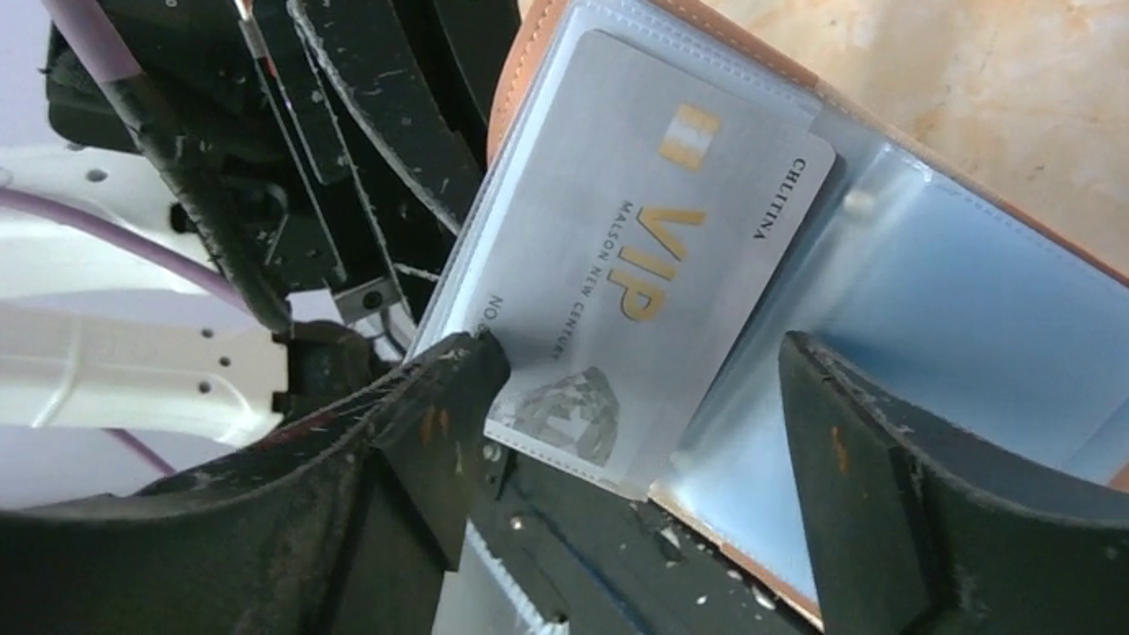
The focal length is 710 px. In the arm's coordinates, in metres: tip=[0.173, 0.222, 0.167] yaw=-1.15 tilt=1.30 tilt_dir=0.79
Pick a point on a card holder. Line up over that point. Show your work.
Card holder: at (967, 306)
Going straight down, the gripper lands at: (997, 377)
Offset right in the image ≈ 0.057 m (measured parallel to the ground, though from here the point appears left of the landing spot)
Offset up in the image ≈ 0.004 m
Image right, in the arm's axes = (cos(yaw), sin(yaw)) = (cos(-1.15), sin(-1.15)) = (0.408, -0.913)
Image up, in the arm's axes = (-sin(yaw), cos(yaw)) = (0.913, 0.408)
Move = offset right · image right + offset up · image up = 0.057 · (0.408, -0.913) + 0.004 · (0.913, 0.408) = (0.027, -0.050) m
Goal = tip + move = (0.173, 0.222) + (0.027, -0.050) = (0.200, 0.172) m
Distance to move = √(0.027² + (-0.050)²) = 0.057 m
Lined up to begin with (within 0.02 m)? 0.057 ≥ 0.02, so no
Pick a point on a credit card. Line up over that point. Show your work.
Credit card: at (655, 193)
Going straight down, the gripper lands at: (997, 377)
Offset right in the image ≈ 0.021 m (measured parallel to the ground, though from here the point appears left of the landing spot)
Offset up in the image ≈ 0.026 m
Image right, in the arm's axes = (cos(yaw), sin(yaw)) = (cos(-1.15), sin(-1.15)) = (0.408, -0.913)
Image up, in the arm's axes = (-sin(yaw), cos(yaw)) = (0.913, 0.408)
Move = offset right · image right + offset up · image up = 0.021 · (0.408, -0.913) + 0.026 · (0.913, 0.408) = (0.032, -0.009) m
Goal = tip + move = (0.173, 0.222) + (0.032, -0.009) = (0.205, 0.213) m
Distance to move = √(0.032² + (-0.009)²) = 0.033 m
Lined up to begin with (within 0.02 m)? 0.033 ≥ 0.02, so no
